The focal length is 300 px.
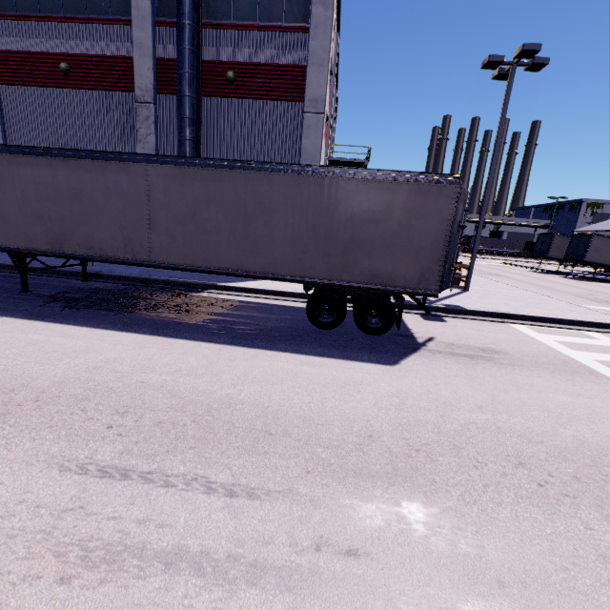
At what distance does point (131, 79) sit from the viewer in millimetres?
14375

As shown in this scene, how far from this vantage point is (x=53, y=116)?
15070 millimetres

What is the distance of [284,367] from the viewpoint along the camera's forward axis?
570 centimetres

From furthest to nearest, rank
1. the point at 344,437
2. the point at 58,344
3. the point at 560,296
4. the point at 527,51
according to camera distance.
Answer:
the point at 560,296 > the point at 527,51 > the point at 58,344 > the point at 344,437

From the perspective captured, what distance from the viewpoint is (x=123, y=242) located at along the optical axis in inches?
325

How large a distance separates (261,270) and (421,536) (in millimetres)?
6412

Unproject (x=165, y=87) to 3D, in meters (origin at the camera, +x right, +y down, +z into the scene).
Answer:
(-6.56, -10.23, 14.32)

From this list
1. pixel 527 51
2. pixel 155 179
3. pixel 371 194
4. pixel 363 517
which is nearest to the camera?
pixel 363 517

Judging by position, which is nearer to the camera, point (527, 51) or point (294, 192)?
point (294, 192)

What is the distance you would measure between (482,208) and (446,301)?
5597 mm

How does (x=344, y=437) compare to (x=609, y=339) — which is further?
(x=609, y=339)

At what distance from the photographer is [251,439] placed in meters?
3.70

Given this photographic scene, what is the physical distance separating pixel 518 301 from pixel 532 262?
191 ft

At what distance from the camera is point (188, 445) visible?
11.5 feet

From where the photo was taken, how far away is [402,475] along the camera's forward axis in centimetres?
335

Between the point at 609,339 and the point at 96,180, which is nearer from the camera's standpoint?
the point at 96,180

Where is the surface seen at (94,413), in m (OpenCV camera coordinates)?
(-2.72, 1.40, 3.94)

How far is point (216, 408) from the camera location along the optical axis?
427cm

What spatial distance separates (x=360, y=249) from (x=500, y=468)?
5.22 m

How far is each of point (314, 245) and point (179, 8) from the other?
39.8 ft

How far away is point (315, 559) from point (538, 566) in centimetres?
184

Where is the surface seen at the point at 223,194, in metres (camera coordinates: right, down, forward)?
(-2.04, -2.76, 7.64)

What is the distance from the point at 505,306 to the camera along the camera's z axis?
1202 cm
